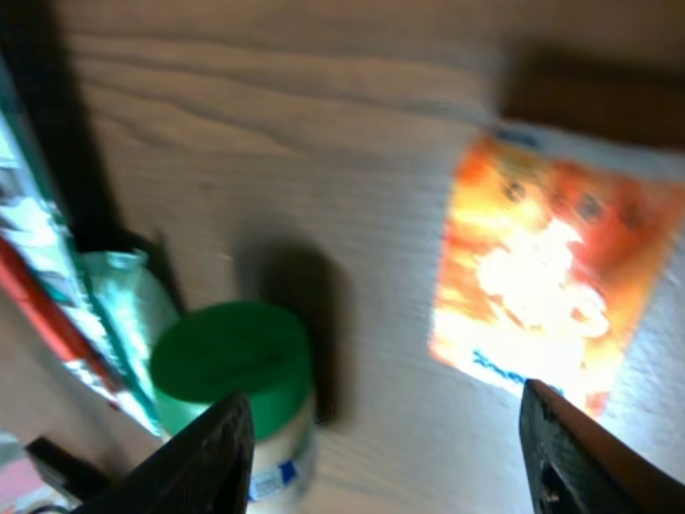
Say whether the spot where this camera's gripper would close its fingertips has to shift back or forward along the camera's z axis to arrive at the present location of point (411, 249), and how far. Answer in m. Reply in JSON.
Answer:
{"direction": "forward", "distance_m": 0.068}

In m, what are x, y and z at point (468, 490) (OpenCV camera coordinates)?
(0.057, 0.104, 0.202)

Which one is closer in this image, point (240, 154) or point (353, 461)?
point (240, 154)

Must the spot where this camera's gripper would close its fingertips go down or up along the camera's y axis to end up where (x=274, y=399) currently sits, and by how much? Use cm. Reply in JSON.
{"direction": "down", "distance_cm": 1.9}

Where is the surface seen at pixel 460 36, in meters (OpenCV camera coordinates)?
(0.032, -0.060, 0.123)

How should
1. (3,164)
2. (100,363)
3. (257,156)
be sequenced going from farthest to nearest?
(100,363), (3,164), (257,156)

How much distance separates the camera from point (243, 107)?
178 mm

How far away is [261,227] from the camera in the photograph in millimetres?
203

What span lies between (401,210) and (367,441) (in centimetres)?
12.8

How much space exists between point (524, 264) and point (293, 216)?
0.340 feet

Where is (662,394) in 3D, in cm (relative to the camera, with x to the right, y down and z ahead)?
(9.7, 4.2, 13.3)

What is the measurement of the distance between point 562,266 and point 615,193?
2.0 cm

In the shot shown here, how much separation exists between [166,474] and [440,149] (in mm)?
112

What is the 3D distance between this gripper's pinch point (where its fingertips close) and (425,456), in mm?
131

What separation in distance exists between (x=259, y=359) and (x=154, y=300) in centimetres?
10.1

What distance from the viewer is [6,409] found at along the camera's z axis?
65.5 centimetres

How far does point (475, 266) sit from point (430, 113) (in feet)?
0.164

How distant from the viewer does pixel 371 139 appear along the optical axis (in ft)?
0.502

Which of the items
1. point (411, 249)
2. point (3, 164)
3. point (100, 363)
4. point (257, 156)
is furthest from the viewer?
point (100, 363)

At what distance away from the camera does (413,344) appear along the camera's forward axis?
0.183m

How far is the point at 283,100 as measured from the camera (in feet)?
0.546

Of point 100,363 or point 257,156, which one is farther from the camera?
point 100,363

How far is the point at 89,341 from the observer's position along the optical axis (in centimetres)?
28.4

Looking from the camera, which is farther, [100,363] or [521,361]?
[100,363]

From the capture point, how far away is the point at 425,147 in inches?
5.63

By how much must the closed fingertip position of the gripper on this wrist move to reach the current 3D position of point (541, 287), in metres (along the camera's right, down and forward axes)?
(0.041, -0.027, 0.014)

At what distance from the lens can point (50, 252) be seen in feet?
0.825
